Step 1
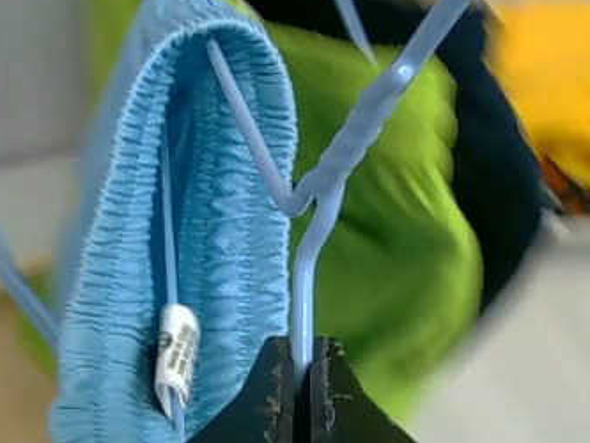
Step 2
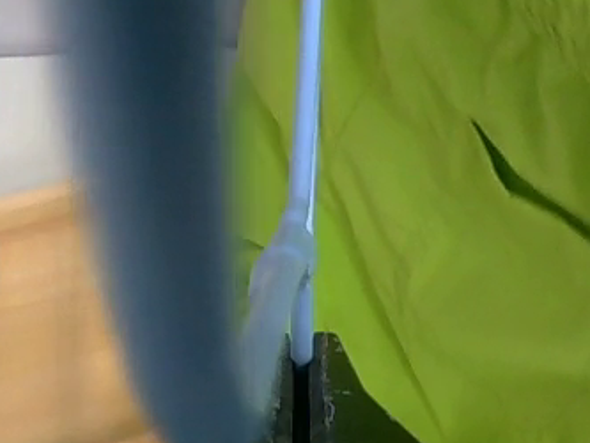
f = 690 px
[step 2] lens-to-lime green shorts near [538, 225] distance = 30.1 cm
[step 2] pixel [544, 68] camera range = 25.5 cm
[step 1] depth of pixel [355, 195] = 35.2 cm
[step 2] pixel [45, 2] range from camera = 64.2 cm
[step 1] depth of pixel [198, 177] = 22.0 cm
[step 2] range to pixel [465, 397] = 40.6 cm
